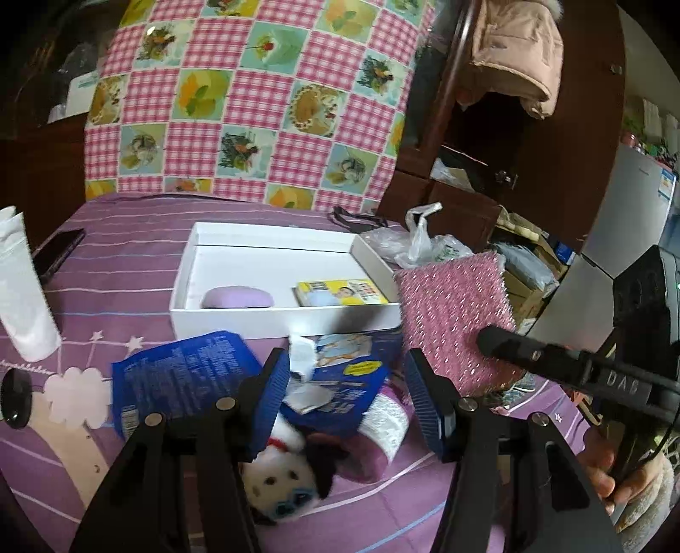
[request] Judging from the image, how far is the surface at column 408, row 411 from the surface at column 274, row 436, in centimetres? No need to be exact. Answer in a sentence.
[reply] A string stretched from the surface at column 408, row 411 to the surface at column 274, row 436 would measure 9 centimetres.
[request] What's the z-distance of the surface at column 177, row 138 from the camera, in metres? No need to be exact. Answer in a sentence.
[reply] The range from the camera to the surface at column 177, row 138 is 0.40 metres.
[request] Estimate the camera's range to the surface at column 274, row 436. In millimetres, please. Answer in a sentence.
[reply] The estimated depth of the surface at column 274, row 436 from the camera is 132 millimetres.
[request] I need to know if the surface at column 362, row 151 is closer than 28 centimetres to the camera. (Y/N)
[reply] N.
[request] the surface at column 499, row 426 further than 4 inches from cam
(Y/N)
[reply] N.
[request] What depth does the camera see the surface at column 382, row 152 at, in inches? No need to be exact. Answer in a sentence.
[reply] From where the picture was taken, the surface at column 382, row 152 is about 22 inches away.
